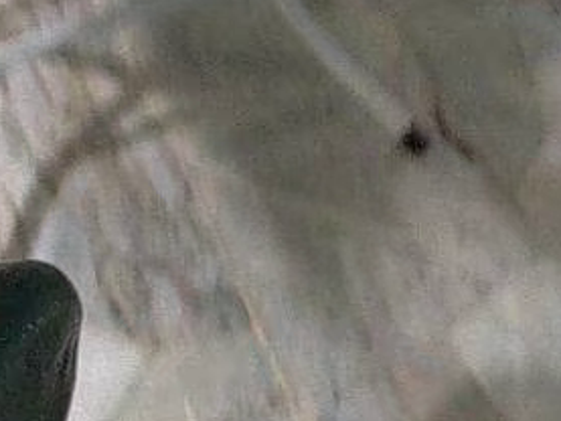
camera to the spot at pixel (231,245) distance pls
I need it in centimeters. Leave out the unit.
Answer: 81.3
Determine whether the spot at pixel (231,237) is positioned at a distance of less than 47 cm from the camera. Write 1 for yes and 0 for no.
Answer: 0
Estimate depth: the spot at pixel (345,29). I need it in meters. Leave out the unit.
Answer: 0.948
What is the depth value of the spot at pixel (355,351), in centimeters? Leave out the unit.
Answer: 76.6
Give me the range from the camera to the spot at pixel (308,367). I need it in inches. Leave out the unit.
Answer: 29.7
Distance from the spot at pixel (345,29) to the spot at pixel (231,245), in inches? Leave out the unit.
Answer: 11.9
